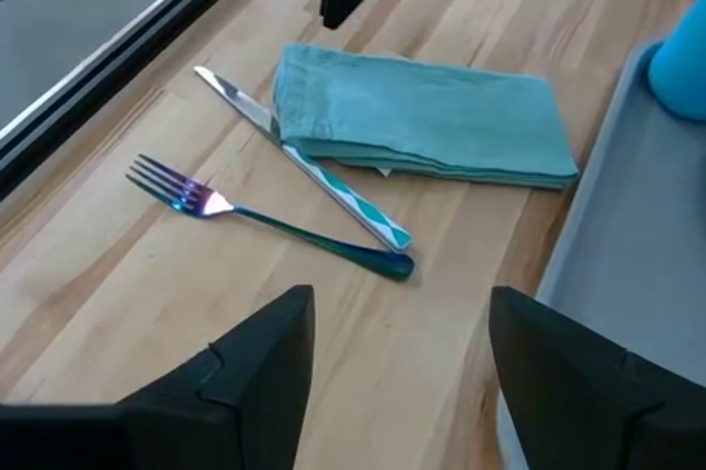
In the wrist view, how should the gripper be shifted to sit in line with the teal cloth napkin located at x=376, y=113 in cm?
Left by 0.1 centimetres / up by 0.3 centimetres.
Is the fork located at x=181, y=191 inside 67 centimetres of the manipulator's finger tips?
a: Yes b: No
a: Yes
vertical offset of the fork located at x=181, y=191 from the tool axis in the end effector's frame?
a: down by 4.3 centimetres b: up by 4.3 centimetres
a: down by 4.3 centimetres
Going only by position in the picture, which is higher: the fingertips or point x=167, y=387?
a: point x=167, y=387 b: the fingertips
b: the fingertips
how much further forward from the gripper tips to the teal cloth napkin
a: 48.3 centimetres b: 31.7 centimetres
b: 31.7 centimetres
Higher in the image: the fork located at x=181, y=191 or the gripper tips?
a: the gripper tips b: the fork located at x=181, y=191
b: the fork located at x=181, y=191
